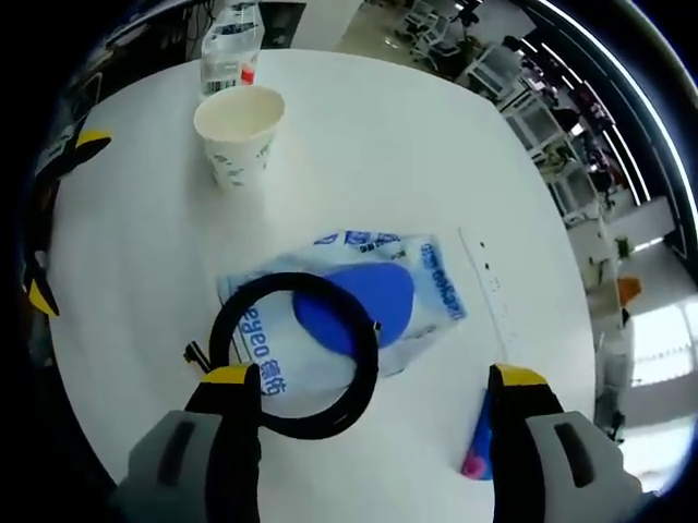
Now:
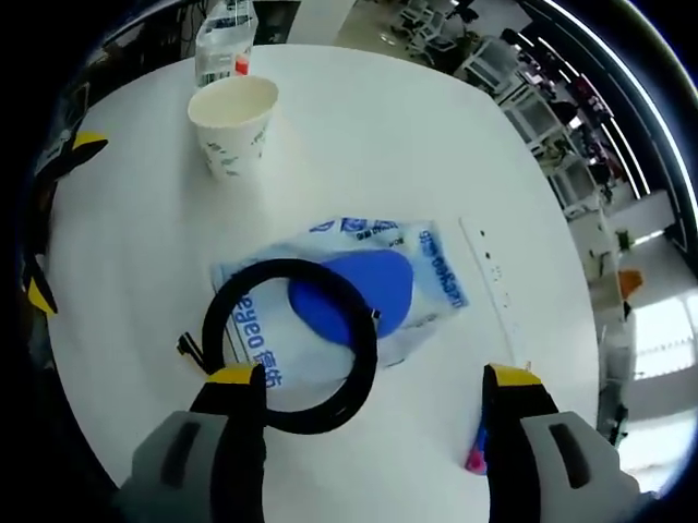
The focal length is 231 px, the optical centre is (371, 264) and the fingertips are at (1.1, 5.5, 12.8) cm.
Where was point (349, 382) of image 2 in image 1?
[351, 390]
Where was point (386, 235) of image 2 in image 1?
[388, 248]
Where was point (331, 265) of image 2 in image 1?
[333, 278]
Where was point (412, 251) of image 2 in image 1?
[414, 263]
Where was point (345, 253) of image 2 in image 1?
[348, 266]
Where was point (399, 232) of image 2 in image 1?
[401, 245]
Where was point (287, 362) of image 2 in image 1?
[291, 371]
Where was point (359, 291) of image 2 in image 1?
[361, 304]
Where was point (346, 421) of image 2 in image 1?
[346, 427]
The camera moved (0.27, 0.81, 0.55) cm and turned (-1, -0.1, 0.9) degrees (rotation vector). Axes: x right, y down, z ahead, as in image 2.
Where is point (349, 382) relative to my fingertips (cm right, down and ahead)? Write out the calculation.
Match in image 1: (351, 390)
Lens distortion: too large to triangulate
Depth ≈ 16.4 cm
Right of the camera ≈ -1.7 cm
Down from the camera ≈ 9.3 cm
From the fingertips = (right, down, depth) - fingertips = (-1.7, 9.3, 16.4) - (1.1, 5.5, 12.8) = (-2.8, 3.8, 3.6) cm
Is that point where the fingertips would close? no
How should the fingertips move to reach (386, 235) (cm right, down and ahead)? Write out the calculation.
Match in image 1: (388, 248)
Lens distortion: small
Corrected for the turn = (388, 248) rotated by (1, 0.1, -0.9) degrees = (388, 244)
Parallax in y = 244 - 235 = 9 px, too small to triangulate
Depth ≈ 22.1 cm
Right of the camera = (x - centre x) * depth / focal length = (386 - 371) * 22.1 / 231 = 1.4 cm
Down from the camera = (y - centre y) * depth / focal length = (235 - 264) * 22.1 / 231 = -2.8 cm
From the fingertips = (right, down, depth) - fingertips = (1.4, -2.8, 22.1) - (1.1, 5.5, 12.8) = (0.3, -8.3, 9.3) cm
Is that point where the fingertips would close? no
